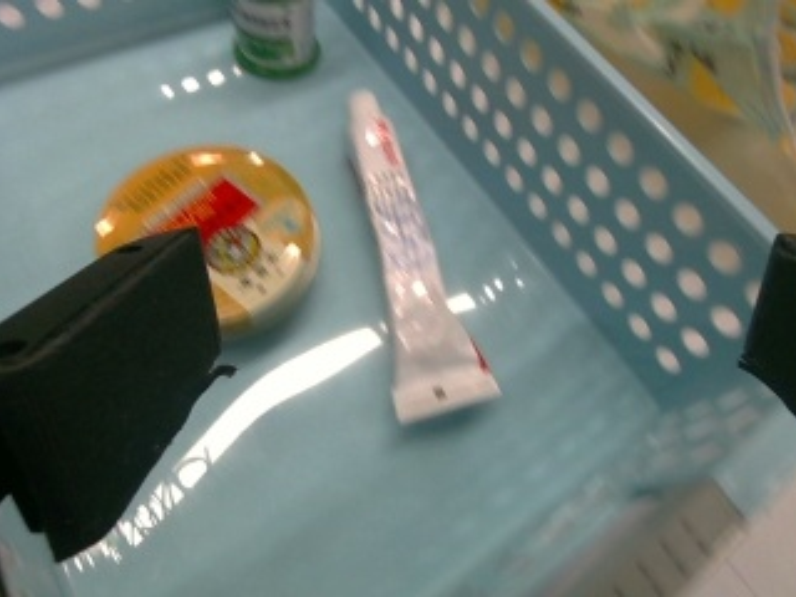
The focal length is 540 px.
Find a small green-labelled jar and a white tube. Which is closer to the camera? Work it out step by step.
Small green-labelled jar: at (272, 33), depth: about 22.5 cm
White tube: at (409, 277), depth: about 19.1 cm
Compare the depths: 19.1 < 22.5
Closer to the camera: white tube
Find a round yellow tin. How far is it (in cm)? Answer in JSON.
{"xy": [217, 230], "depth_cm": 18.0}
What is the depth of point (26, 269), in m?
0.19
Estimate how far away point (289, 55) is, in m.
0.24
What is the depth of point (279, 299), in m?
0.17
